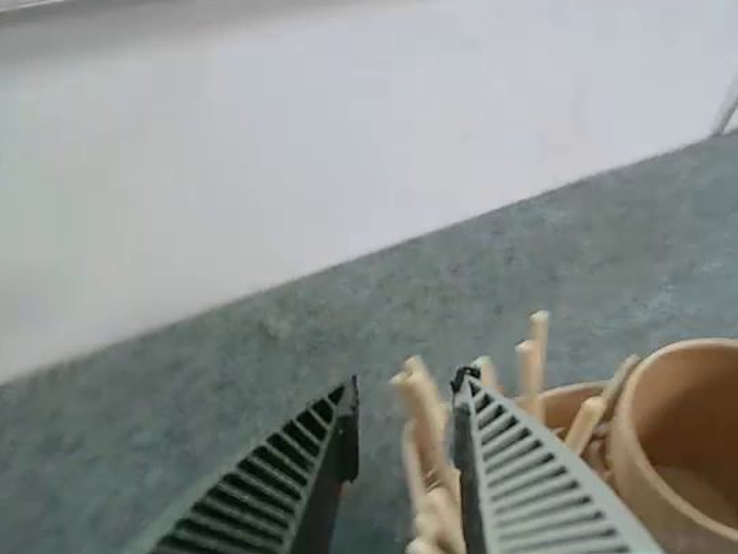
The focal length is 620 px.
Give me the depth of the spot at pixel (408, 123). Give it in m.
0.44 m
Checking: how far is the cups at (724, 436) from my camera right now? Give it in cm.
24 cm
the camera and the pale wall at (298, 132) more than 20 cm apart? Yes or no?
yes
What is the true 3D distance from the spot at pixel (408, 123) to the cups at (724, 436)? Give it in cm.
29 cm
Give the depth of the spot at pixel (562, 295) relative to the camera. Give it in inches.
19 in
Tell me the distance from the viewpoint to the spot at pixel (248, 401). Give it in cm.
42 cm
